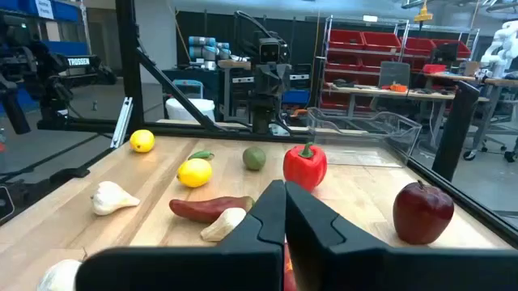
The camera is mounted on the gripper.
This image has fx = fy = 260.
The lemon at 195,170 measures 59 millimetres across.
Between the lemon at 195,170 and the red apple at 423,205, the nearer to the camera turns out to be the red apple.
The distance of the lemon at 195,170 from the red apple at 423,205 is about 354 millimetres.
